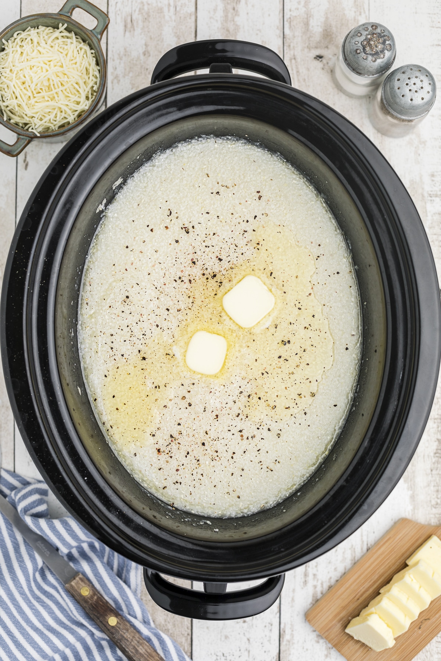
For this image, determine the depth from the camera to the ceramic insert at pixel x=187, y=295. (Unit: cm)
52.6 centimeters
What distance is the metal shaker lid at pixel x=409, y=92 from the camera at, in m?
0.532 meters
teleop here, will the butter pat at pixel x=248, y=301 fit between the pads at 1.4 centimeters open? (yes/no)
no
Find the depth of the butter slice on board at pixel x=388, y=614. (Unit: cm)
56.9 centimeters
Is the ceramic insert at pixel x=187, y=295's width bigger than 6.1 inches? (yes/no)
yes
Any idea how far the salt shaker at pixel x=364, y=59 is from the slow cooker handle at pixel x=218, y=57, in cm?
13.1 centimeters
